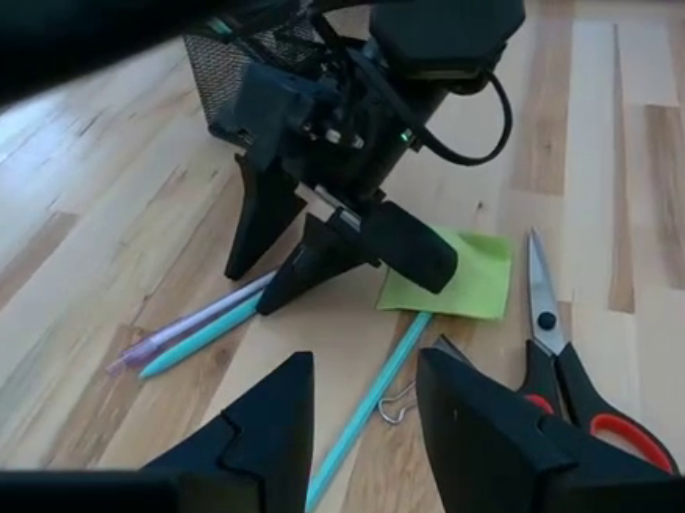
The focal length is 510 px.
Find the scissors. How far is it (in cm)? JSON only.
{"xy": [557, 376], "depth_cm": 27.7}
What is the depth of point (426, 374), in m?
0.098
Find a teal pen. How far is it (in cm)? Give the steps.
Location: (241, 313)
Edges: (140, 377), (257, 303)
Size in the image = √((257 − 140)² + (377 − 303)²) = 138 px
Physical size ≈ 8.4 cm
Depth = focal length × physical size ÷ size in the image = 510 × 8.4 ÷ 138 = 31.0 cm
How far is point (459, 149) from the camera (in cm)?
41.8
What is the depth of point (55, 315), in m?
0.340
